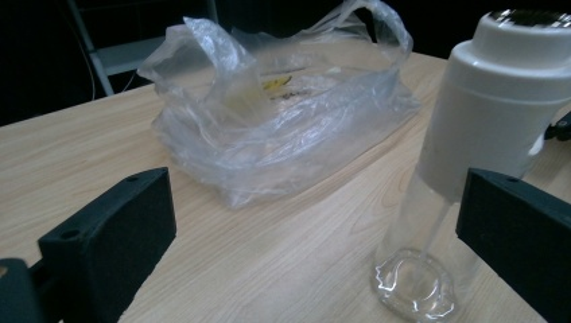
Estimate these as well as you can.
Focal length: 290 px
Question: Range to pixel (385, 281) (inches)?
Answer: 8.2

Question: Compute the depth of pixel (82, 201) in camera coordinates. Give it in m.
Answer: 0.291

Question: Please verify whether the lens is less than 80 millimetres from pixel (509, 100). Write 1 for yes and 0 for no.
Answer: 0

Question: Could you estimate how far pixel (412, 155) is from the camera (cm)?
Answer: 33.4

